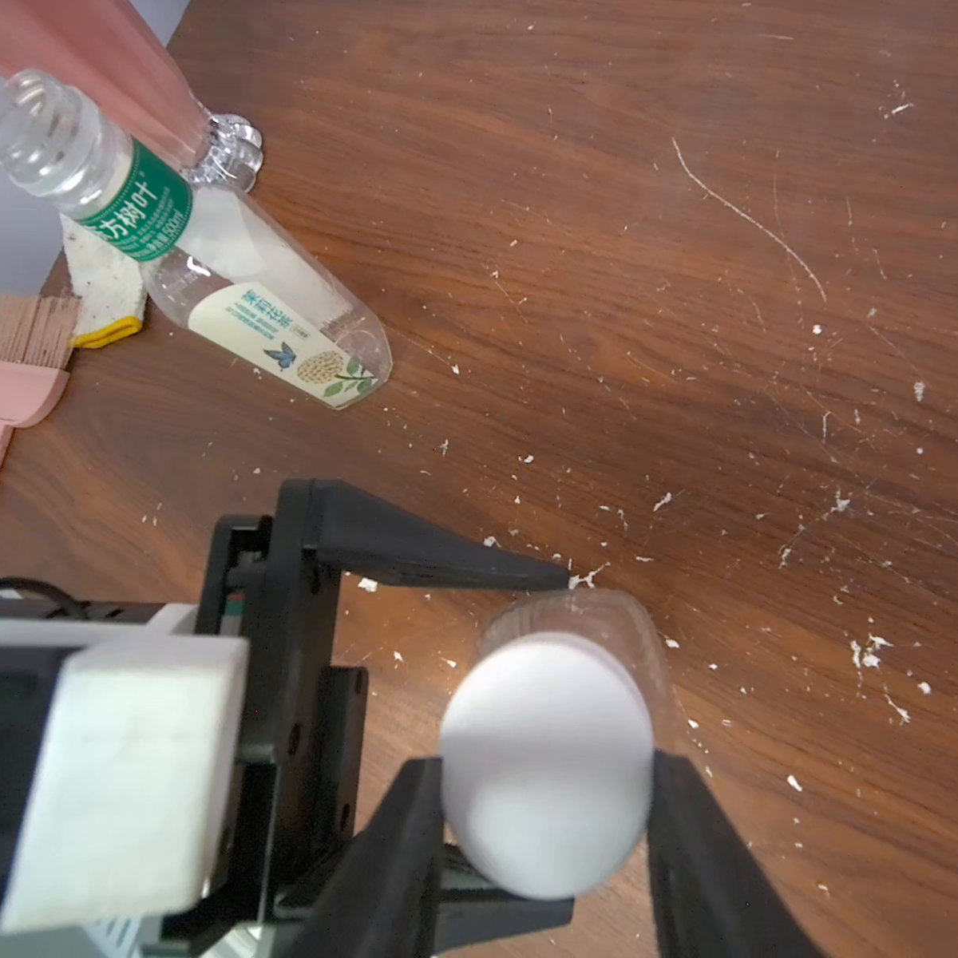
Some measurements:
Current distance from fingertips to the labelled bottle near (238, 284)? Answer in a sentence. Distance is 0.258 metres.
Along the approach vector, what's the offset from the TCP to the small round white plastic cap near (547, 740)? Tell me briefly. Around 0.007 metres forward.
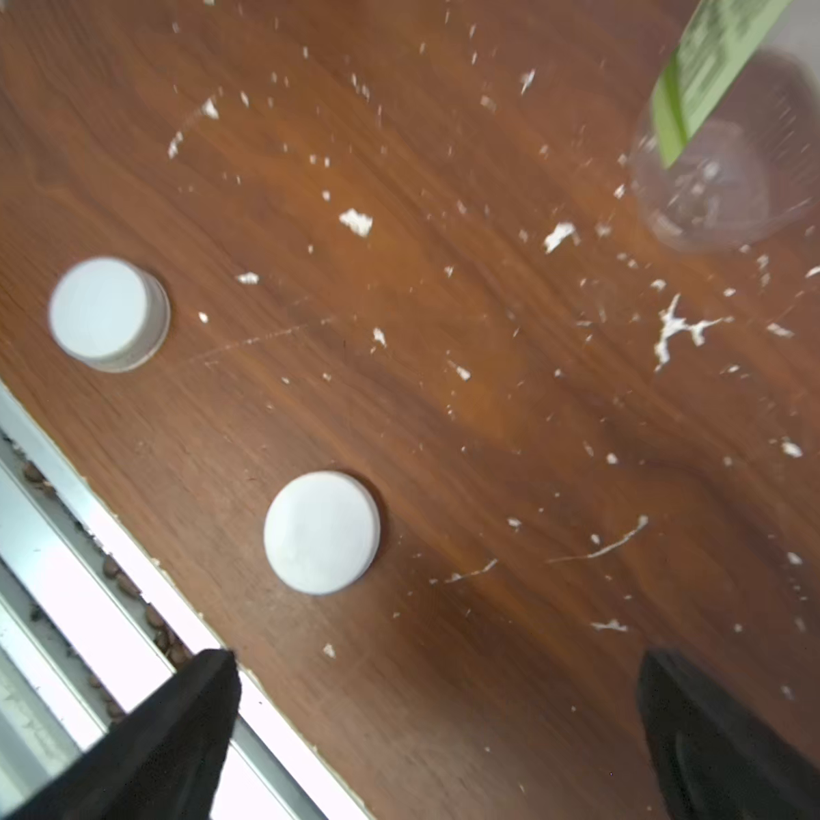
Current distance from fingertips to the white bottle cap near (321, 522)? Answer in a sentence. Distance is 0.084 metres.
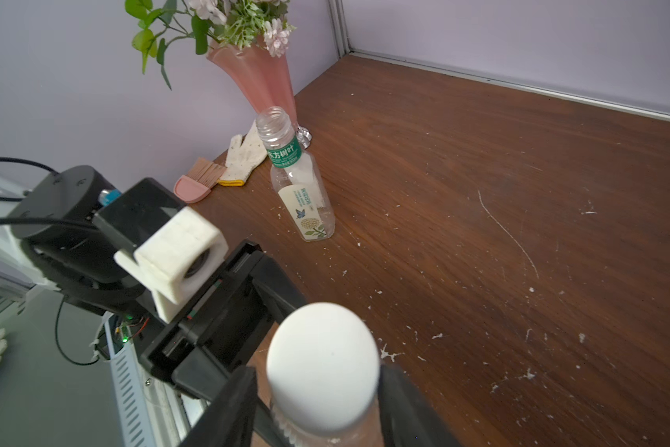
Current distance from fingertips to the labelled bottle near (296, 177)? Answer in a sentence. Distance is 0.273 metres.
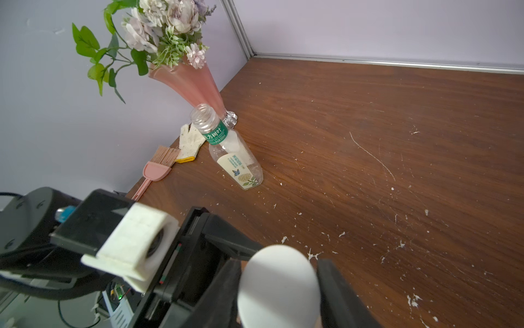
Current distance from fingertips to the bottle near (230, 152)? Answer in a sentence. Distance is 0.269 metres.
